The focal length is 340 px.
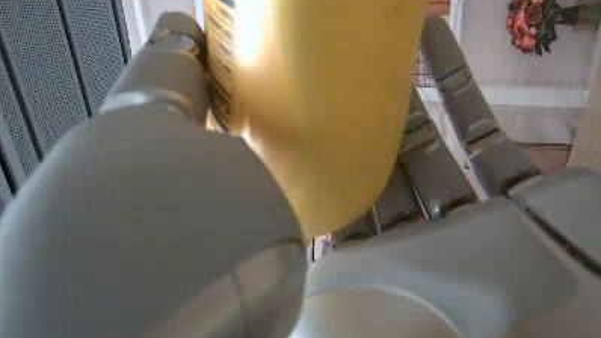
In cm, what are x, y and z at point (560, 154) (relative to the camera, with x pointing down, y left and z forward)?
(-1.9, -39.0, 44.9)

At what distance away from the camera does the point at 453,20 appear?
1.448 ft

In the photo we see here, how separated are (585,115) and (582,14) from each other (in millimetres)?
125

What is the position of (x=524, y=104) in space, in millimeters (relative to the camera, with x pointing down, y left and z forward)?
(-86, -329, 443)

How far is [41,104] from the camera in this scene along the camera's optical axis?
4.198 ft

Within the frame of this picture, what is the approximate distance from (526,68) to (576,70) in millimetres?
62

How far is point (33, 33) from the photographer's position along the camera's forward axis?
47.71 inches

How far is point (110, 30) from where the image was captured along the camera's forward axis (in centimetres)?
140.6

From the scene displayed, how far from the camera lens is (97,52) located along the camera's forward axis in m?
1.383

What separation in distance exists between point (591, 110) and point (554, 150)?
79mm

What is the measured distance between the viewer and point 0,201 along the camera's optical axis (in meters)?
1.255

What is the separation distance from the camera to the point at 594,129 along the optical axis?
37.1cm

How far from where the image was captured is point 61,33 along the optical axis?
1274 millimetres

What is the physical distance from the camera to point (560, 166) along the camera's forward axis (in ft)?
1.493

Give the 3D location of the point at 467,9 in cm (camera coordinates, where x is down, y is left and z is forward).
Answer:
(-20.6, -23.5, 42.8)
